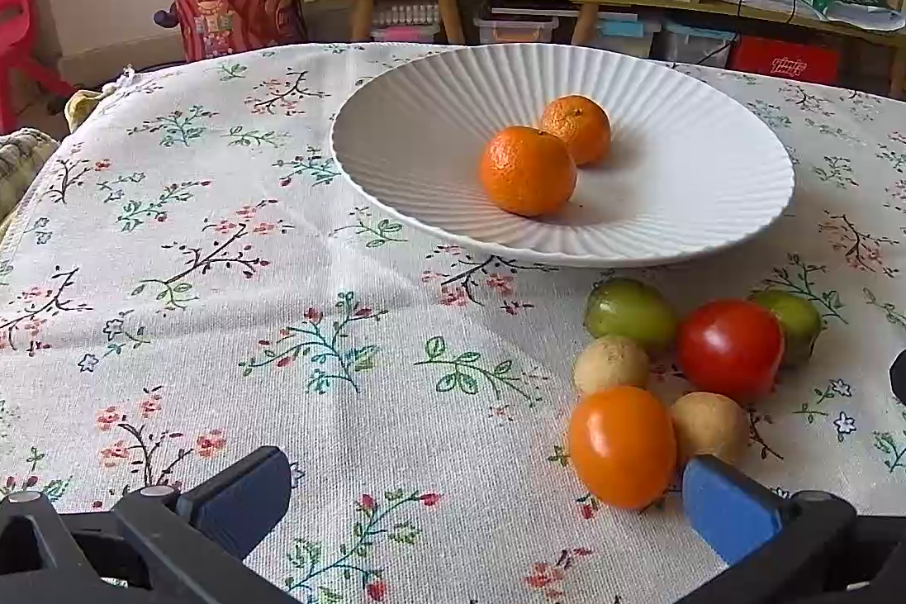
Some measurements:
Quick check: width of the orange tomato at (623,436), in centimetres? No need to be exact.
Around 3 cm across.
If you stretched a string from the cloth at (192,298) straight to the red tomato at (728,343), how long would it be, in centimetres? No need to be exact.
About 21 cm apart.
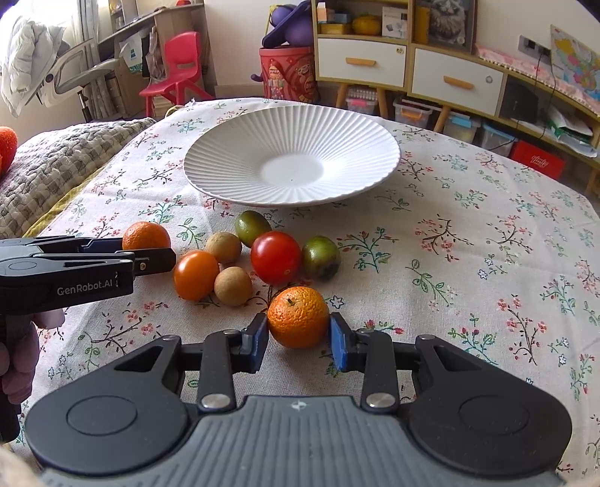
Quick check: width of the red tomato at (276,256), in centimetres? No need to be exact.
Around 3 cm across.
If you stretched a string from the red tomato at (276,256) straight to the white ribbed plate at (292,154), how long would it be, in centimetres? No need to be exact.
About 17 cm apart.
